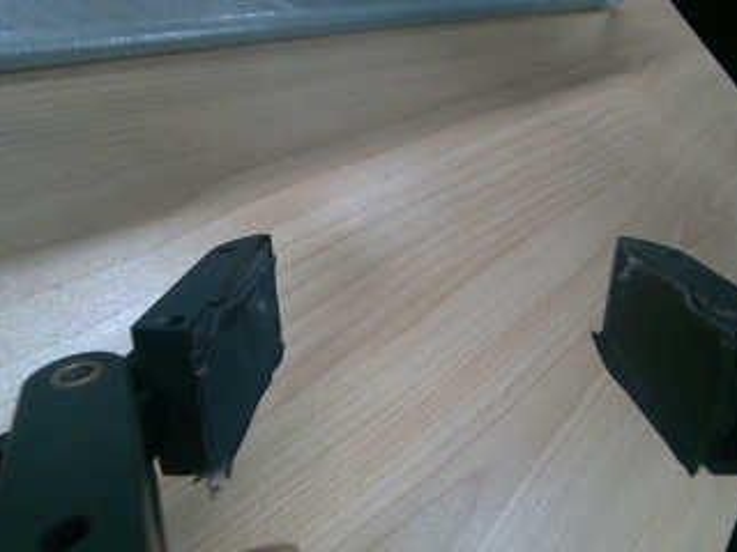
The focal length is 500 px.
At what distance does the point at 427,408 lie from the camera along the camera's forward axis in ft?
0.544

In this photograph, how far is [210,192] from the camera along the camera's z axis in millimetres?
165

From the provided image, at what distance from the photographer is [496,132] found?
0.248 metres

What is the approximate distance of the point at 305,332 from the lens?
0.521ft

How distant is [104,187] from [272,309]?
0.080 m

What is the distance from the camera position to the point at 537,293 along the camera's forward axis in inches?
8.36

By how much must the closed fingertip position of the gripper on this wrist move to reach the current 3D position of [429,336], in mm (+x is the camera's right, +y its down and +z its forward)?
(8, 26, 71)

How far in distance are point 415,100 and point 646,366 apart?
17.4 centimetres

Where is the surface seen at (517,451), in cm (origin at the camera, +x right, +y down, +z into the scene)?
(5.3, 6.3, 17.3)

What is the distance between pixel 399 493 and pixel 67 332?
10.0 centimetres

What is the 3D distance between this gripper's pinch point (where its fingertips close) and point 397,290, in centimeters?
7.4

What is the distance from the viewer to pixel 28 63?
0.511ft

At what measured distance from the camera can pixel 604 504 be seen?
0.591 ft

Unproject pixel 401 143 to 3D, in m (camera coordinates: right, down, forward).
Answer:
(0.015, -0.057, 0.214)

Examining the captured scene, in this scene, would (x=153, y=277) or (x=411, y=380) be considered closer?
(x=153, y=277)

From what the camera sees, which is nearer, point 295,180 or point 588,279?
point 295,180

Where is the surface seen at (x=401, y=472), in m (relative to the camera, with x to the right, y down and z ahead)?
(0.010, 0.060, 0.153)

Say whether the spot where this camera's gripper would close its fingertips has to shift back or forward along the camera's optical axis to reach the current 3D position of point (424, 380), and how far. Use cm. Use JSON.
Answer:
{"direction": "forward", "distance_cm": 6.3}

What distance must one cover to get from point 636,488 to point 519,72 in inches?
8.83

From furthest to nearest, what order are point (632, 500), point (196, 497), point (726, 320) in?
1. point (632, 500)
2. point (196, 497)
3. point (726, 320)

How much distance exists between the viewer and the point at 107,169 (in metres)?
0.154

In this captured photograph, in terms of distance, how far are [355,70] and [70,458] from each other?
19.8cm

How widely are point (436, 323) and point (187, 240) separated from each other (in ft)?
0.289

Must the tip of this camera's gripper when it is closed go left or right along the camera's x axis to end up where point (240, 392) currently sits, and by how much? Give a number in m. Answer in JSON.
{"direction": "left", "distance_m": 0.036}

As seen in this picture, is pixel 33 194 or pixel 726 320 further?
pixel 33 194

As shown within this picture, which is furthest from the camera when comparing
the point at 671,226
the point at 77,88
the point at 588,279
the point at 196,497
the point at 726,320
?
the point at 671,226

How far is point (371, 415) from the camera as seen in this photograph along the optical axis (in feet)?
0.513
